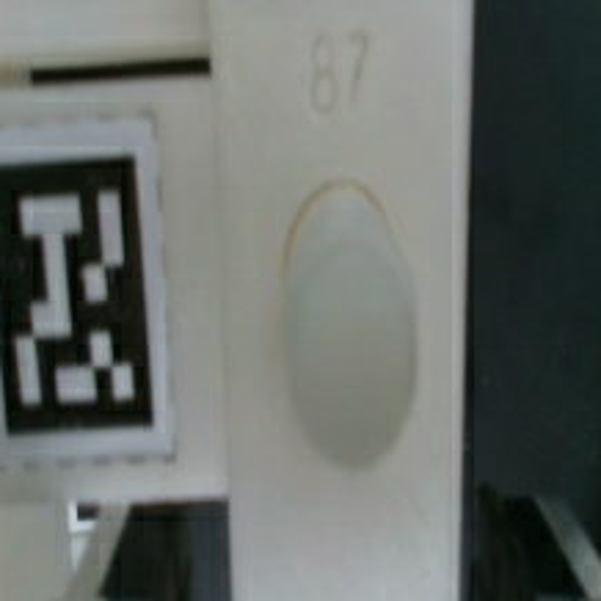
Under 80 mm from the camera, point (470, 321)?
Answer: No.
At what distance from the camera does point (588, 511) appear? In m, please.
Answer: 0.165 m.
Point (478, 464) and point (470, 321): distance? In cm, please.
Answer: 3.2 cm.
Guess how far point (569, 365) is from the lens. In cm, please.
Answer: 15.8 cm.
